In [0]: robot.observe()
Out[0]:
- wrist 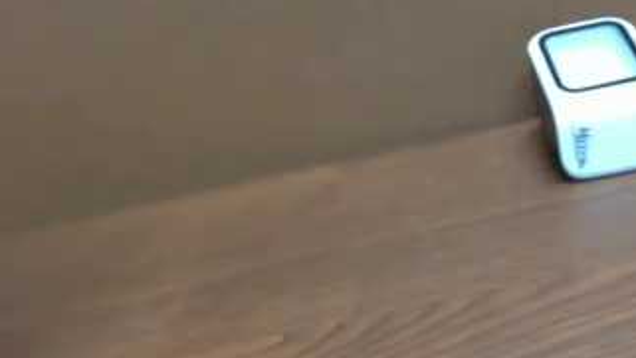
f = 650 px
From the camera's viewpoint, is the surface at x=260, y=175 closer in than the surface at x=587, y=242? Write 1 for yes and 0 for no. 0
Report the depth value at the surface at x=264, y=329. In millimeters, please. 419
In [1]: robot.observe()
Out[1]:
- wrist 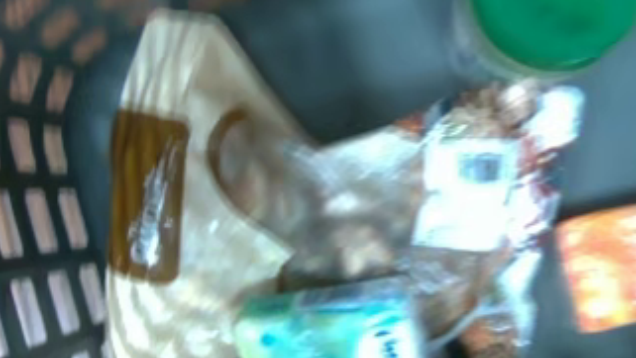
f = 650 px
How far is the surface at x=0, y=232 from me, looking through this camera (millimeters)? 260
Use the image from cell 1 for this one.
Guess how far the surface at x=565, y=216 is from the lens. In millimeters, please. 307
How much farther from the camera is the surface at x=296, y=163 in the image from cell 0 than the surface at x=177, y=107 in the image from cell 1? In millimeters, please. 385
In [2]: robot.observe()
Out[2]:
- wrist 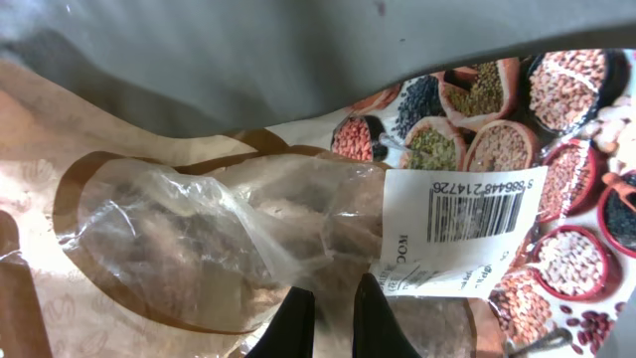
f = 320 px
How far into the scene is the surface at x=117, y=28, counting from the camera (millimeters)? 99
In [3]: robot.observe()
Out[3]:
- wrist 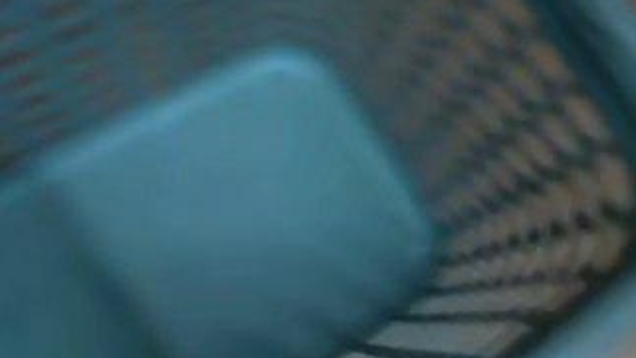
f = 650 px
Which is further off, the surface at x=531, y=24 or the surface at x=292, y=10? surface at x=292, y=10
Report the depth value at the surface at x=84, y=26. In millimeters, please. 385
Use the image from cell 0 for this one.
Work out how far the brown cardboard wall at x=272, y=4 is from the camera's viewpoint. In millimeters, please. 596
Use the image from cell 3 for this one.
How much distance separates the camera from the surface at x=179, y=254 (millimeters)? 471
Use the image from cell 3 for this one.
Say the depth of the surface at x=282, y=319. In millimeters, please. 468
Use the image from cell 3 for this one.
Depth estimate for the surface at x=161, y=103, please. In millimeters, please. 492
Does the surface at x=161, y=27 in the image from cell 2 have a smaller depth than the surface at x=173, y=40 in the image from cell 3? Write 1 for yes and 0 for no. 1
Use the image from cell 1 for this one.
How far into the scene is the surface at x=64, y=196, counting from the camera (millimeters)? 306
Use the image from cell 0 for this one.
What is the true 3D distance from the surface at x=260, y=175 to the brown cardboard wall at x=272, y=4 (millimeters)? 171
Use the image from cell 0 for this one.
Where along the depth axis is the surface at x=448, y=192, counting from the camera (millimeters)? 516
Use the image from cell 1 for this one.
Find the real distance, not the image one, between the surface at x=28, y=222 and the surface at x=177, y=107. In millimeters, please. 76
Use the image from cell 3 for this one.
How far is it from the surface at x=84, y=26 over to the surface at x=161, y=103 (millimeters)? 113
